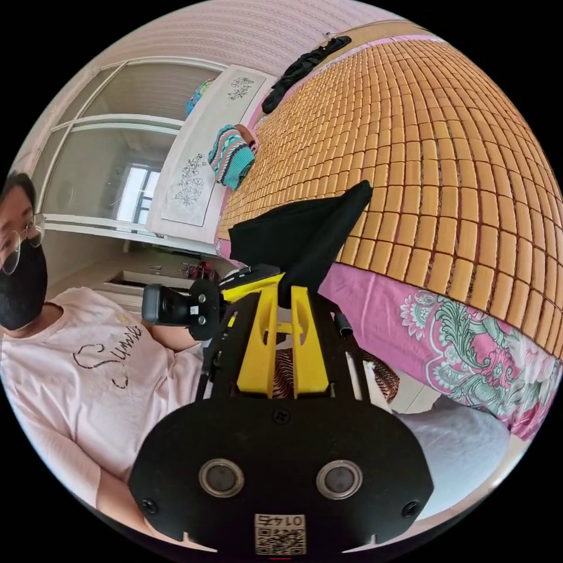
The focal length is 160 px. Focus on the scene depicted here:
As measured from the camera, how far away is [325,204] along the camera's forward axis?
21.3cm

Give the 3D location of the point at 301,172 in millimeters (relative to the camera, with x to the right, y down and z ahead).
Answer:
(41, -246, 303)

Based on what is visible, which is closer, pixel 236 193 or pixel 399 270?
pixel 399 270

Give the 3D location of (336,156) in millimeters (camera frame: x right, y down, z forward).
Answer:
(95, -230, 226)

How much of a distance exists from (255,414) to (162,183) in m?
1.25

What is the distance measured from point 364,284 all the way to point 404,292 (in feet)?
0.16

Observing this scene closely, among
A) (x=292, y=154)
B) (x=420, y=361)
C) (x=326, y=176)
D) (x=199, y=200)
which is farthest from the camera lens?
(x=199, y=200)

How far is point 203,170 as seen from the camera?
2.759 feet

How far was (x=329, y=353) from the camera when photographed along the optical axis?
7.0cm

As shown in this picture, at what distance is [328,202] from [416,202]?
0.385ft

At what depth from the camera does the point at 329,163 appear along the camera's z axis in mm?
240

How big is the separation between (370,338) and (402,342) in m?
0.04

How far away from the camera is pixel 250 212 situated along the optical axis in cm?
51.8

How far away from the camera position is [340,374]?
0.06 metres

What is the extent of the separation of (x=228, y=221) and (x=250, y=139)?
41.5 centimetres

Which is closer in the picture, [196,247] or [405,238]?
[405,238]

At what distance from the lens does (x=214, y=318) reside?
0.17 metres

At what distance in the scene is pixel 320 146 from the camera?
26.3cm

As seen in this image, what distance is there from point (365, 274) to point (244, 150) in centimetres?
74.1

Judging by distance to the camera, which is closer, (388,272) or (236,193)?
(388,272)

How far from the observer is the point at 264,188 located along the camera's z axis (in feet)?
1.47

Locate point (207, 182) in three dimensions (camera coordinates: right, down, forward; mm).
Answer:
(-494, -685, 881)

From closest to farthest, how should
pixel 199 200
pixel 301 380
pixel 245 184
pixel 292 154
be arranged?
1. pixel 301 380
2. pixel 292 154
3. pixel 245 184
4. pixel 199 200
